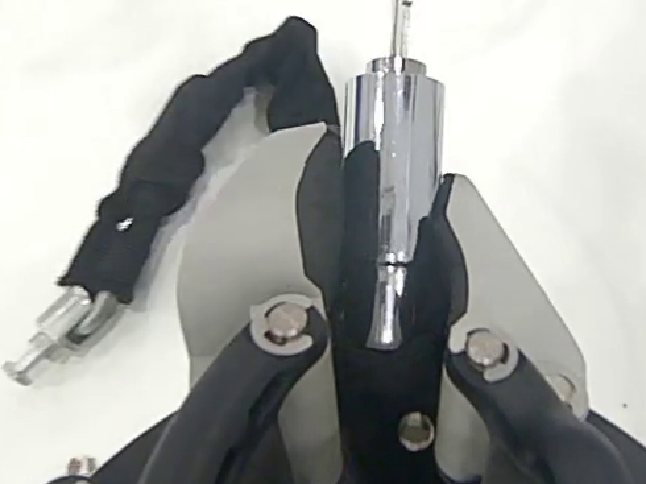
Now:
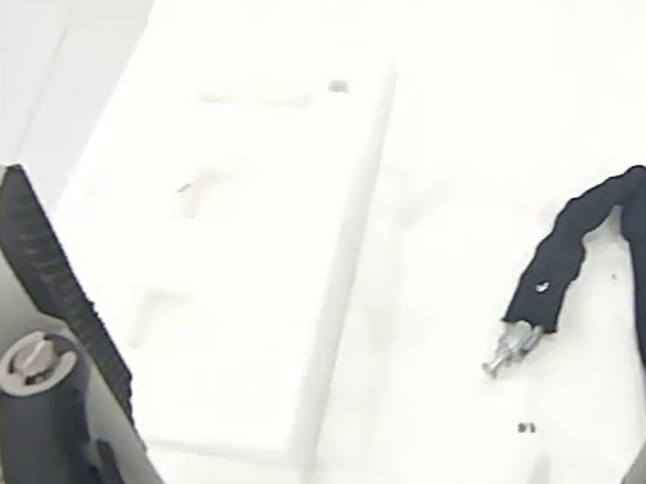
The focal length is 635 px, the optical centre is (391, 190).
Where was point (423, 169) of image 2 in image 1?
out of view
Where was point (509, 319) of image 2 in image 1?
[67, 281]
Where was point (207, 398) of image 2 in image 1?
out of view
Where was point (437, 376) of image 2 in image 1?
out of view
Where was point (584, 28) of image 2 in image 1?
out of view
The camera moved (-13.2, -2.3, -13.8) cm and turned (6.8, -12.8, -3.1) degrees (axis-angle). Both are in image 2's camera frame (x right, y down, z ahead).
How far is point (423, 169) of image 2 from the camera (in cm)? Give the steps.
Same point in image 1: out of view, so can't triangulate
Depth by eye: about 44.3 cm
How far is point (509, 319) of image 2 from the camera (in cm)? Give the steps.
Same point in image 1: (67, 281)
Lens distortion: small
Without the rotation = (67, 281) rotated by (-6.8, 12.8, 3.1) degrees = (219, 336)
Disparity in x = 219 - 509 = -290 px
Pixels from centre = 219 - 391 = -172 px
Depth = (focal length * move right - pixels from centre * move ahead) / disparity = (635 * (-13.2) - (-172) * (-13.8)) / (-290) = (-8382 - 2373.6) / (-290) = -10755.6 / (-290) = 37.1 cm
